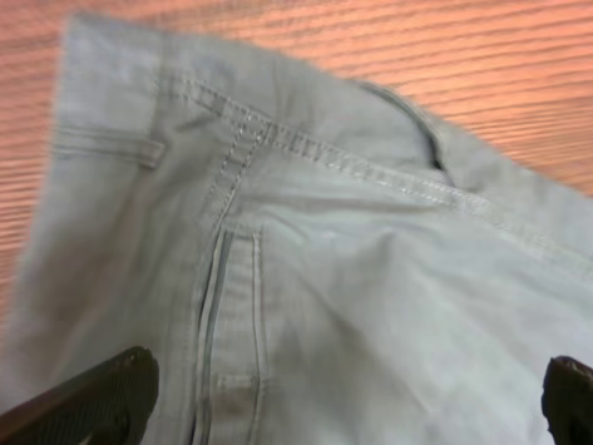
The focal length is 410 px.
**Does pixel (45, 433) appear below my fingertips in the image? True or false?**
True.

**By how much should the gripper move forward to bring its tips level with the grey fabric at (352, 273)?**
4.3 in ahead.

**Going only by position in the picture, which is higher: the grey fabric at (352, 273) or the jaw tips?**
In the picture, the grey fabric at (352, 273) appears higher than the jaw tips.

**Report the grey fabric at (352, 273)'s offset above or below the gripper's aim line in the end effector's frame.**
It's 1.7 in down.

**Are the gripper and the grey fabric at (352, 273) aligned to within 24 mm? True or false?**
false

